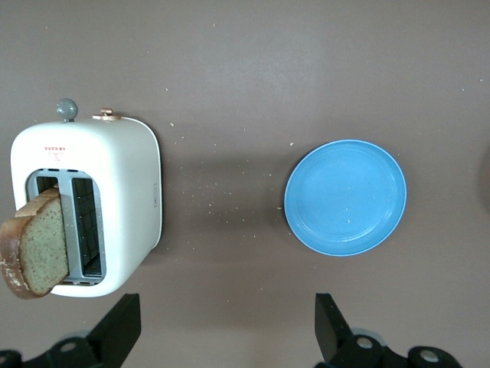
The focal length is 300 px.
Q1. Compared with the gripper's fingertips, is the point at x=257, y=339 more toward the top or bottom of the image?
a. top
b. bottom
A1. b

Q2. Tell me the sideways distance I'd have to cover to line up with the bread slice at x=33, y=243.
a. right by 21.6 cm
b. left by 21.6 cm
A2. b

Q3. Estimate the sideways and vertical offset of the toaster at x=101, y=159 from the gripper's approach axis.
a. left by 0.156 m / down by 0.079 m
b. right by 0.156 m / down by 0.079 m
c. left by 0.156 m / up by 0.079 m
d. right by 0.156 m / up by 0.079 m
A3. c

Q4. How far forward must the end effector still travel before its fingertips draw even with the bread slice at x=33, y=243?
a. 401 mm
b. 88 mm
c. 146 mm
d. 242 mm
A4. c

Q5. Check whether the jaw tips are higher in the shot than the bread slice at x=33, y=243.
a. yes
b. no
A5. b

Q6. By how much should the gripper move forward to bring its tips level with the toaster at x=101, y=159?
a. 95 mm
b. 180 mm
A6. b

